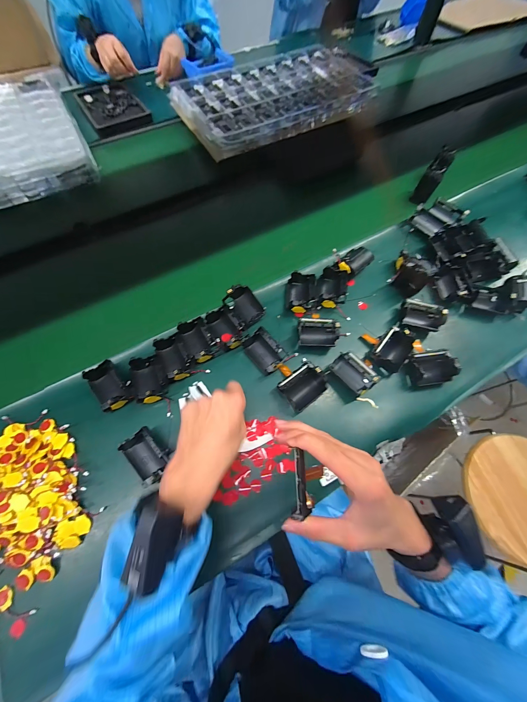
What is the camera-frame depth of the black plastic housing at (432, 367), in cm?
45.8
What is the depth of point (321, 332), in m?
0.460
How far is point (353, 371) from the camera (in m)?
0.436
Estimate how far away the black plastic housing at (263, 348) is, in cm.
45.7
